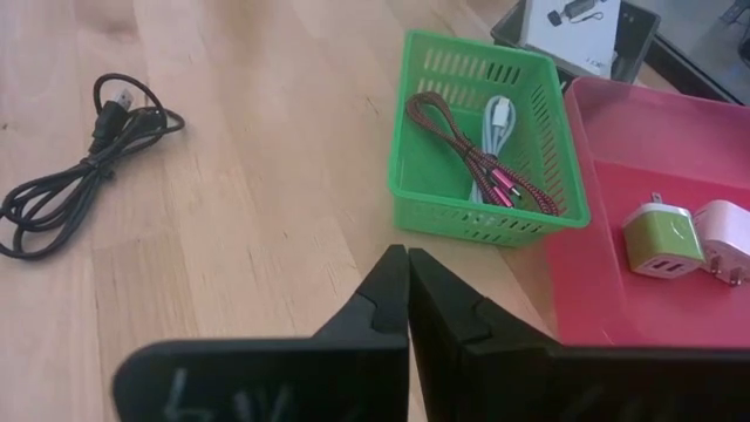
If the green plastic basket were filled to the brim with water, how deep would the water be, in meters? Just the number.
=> 0.06
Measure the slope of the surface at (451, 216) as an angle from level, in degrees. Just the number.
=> 79
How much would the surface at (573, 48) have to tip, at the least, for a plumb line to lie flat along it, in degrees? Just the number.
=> 77
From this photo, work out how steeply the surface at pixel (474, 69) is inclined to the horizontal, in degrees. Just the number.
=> 69
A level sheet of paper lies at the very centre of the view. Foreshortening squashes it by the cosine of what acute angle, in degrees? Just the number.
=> 34
